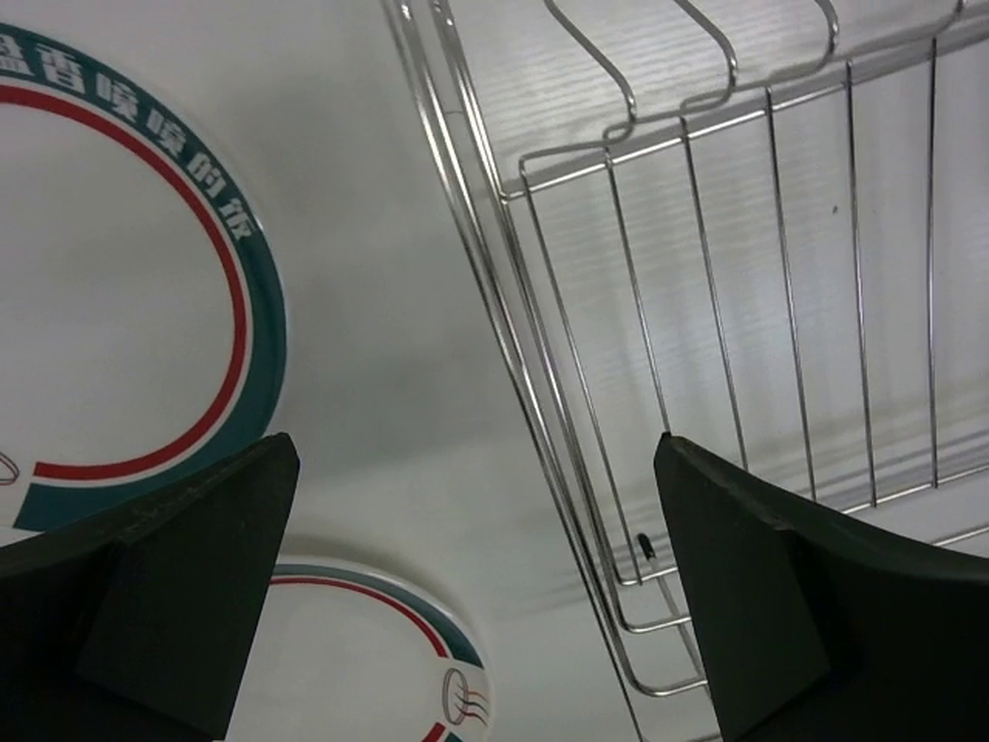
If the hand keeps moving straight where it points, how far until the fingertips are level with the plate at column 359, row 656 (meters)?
0.010 meters.

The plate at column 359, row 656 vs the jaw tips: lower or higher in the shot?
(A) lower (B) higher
(A) lower

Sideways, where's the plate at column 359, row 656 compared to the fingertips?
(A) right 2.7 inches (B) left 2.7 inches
(B) left 2.7 inches

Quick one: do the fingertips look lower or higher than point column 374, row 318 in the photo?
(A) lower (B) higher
(A) lower

